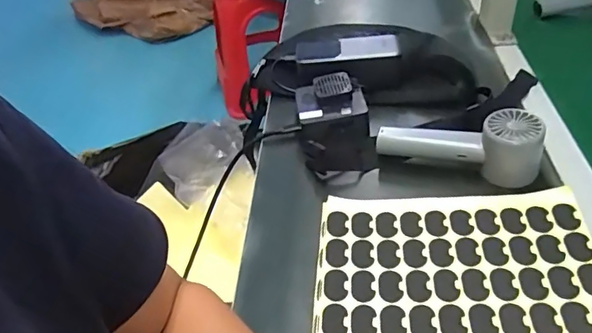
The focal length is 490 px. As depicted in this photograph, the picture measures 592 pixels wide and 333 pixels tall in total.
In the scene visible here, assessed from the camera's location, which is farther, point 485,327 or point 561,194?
point 561,194

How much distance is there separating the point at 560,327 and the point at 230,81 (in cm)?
178.9

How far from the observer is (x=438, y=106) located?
0.567 meters

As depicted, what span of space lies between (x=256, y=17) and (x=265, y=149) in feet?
4.216

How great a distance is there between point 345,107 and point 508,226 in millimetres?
217

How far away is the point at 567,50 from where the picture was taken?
739 millimetres

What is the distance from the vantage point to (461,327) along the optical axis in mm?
360

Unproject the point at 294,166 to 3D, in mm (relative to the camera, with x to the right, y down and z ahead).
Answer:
(-2, 0, 544)

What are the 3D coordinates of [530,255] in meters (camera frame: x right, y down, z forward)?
(0.192, 0.073, 0.394)

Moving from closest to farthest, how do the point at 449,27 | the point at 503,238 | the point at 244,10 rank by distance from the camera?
the point at 503,238
the point at 449,27
the point at 244,10

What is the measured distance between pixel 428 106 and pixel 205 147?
17.91 inches

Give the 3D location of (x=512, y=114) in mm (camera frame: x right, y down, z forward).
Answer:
(208, -50, 461)

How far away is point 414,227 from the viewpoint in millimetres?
435

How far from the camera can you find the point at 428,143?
0.491 meters

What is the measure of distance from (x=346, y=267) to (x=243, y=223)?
1.577 ft

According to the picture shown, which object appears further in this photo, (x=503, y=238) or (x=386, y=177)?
(x=386, y=177)

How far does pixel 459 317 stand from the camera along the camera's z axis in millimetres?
366

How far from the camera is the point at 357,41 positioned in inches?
24.84

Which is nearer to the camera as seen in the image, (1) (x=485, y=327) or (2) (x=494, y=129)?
(1) (x=485, y=327)

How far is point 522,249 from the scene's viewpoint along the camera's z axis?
0.401m

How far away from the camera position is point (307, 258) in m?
0.448

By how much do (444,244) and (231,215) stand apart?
0.530m

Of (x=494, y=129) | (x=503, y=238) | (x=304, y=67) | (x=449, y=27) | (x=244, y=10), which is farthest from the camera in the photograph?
(x=244, y=10)
